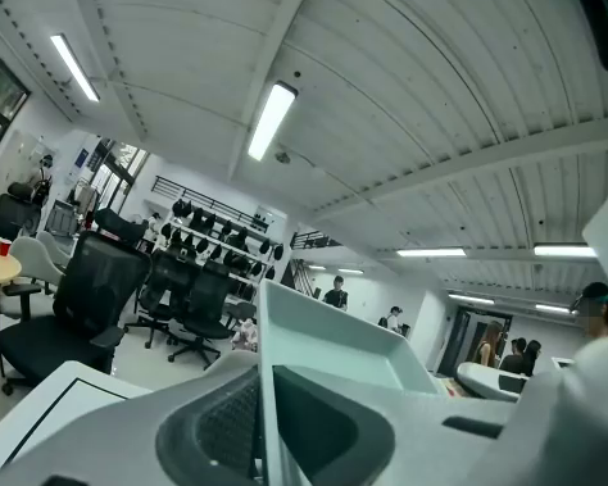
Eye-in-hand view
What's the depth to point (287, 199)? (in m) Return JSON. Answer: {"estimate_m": 4.00}
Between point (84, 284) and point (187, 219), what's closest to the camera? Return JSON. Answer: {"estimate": "point (84, 284)"}
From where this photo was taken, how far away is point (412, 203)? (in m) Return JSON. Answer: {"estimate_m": 2.76}
